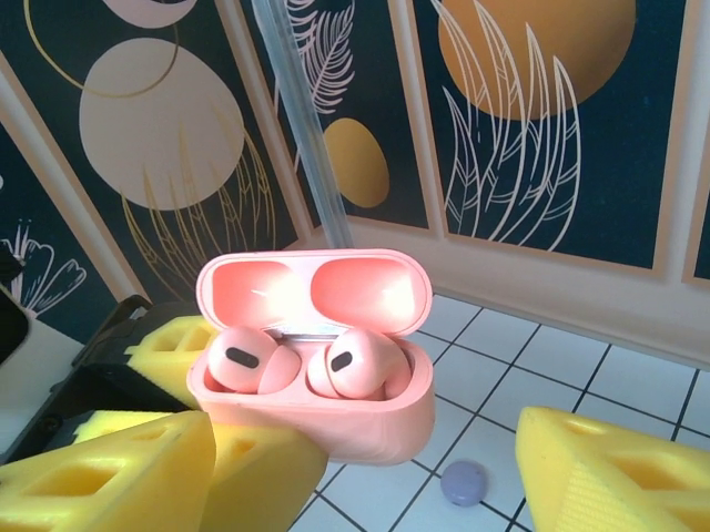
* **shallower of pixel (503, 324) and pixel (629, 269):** pixel (629, 269)
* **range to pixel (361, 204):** 89 centimeters
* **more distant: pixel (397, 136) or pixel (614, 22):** pixel (397, 136)
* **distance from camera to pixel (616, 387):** 55 centimeters
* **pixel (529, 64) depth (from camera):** 53 centimeters
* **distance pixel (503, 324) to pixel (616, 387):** 19 centimeters
